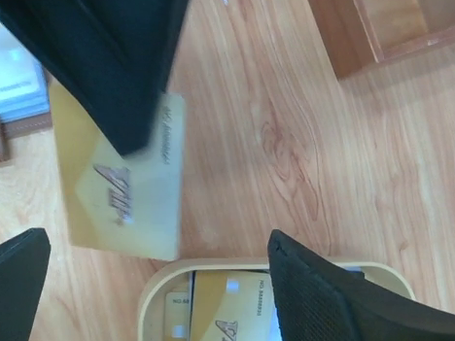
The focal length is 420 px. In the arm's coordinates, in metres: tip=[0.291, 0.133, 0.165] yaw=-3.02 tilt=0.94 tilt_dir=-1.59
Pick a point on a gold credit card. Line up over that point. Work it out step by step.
Gold credit card: at (121, 191)
Going straight down, the gripper lands at: (141, 234)
Error right in the image ≈ -0.010 m
Error up in the image ≈ 0.018 m
Image right, in the arm's axes = (cos(yaw), sin(yaw)) = (cos(-3.02), sin(-3.02)) = (-0.993, -0.121)
Image up, in the arm's axes = (-sin(yaw), cos(yaw)) = (0.121, -0.993)
Move = error right × image right + error up × image up = -0.010 × (-0.993, -0.121) + 0.018 × (0.121, -0.993) = (0.012, -0.017) m
Goal = tip + move = (0.291, 0.133) + (0.012, -0.017) = (0.303, 0.116) m
Length of the move = √(0.012² + (-0.017)²) = 0.021 m
Already lined up (within 0.02 m)? 0.021 ≥ 0.02, so no
